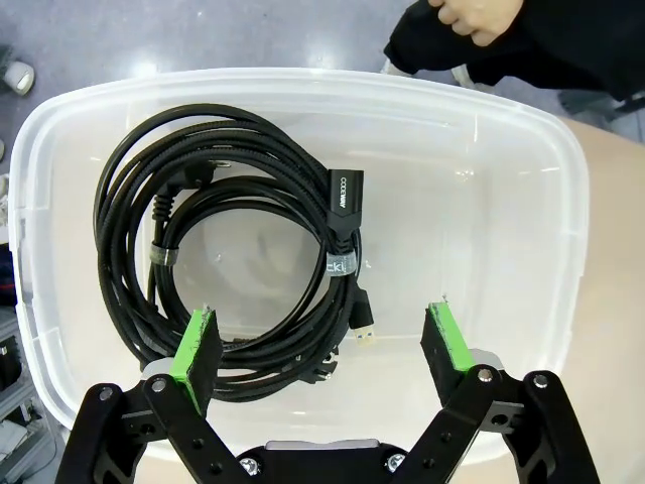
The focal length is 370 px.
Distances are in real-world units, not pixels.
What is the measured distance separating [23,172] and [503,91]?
133.9 centimetres

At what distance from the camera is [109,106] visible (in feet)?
0.549

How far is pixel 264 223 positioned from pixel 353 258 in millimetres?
97

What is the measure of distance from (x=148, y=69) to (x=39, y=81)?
1.821ft

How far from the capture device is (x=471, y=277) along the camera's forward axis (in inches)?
10.74

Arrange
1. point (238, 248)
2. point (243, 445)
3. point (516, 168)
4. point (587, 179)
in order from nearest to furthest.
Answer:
point (587, 179) < point (516, 168) < point (238, 248) < point (243, 445)

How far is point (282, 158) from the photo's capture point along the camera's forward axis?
0.192m

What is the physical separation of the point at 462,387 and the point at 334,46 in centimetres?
121.0

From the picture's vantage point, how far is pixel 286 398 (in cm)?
30.2

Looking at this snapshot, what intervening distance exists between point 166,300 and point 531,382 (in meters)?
0.238

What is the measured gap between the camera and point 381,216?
27.1 cm

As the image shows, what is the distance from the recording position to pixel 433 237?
0.900 feet

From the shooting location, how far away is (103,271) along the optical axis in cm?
18.5

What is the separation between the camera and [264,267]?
27.5cm

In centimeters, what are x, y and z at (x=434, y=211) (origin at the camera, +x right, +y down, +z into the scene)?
(8.6, -2.8, 27.1)

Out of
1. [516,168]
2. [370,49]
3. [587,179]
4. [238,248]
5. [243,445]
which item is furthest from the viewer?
[370,49]

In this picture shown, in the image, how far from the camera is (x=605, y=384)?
313 millimetres

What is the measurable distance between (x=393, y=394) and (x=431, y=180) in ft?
0.610

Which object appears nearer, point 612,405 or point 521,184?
point 521,184

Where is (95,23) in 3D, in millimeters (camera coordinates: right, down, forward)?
(-891, -879, 1038)

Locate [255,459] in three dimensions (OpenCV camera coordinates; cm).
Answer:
(-1.6, 4.9, 7.5)

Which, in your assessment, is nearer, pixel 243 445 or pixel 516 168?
pixel 516 168

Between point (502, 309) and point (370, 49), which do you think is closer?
point (502, 309)
